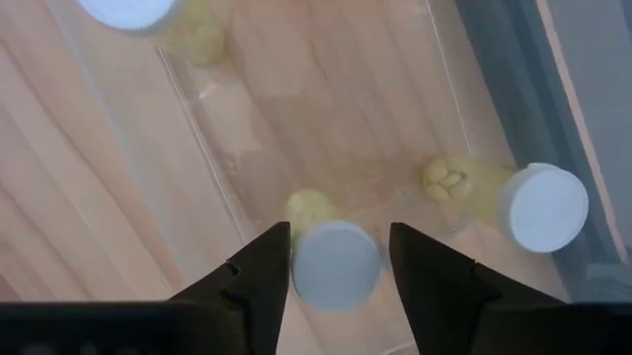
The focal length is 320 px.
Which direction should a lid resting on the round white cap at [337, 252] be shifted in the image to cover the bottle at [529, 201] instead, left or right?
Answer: right
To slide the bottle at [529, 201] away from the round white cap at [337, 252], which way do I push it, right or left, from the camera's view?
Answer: right
